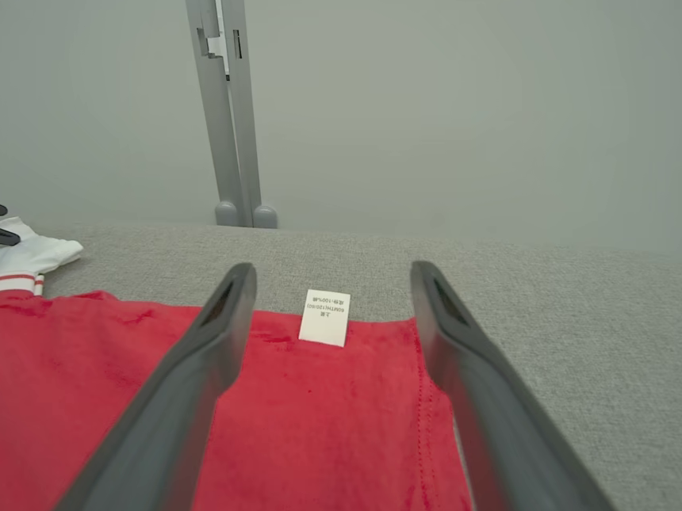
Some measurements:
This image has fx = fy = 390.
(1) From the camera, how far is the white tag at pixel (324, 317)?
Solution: 234 mm, roughly.
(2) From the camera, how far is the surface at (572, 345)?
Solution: 246 mm, roughly.
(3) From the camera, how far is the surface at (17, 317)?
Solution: 226 mm, roughly.
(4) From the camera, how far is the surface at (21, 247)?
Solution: 286 mm, roughly.
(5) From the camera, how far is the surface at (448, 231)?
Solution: 658 mm, roughly.
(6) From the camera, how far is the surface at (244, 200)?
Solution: 656 mm, roughly.
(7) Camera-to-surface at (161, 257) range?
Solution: About 302 mm.
